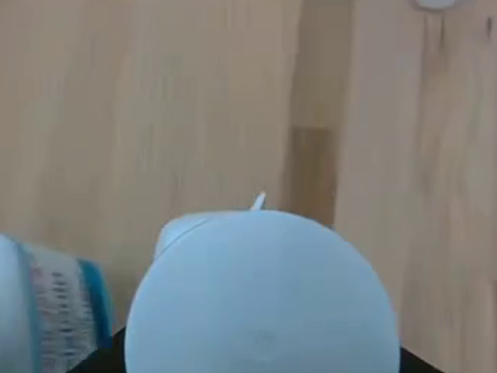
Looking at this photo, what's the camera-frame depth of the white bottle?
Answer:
6.8 cm.
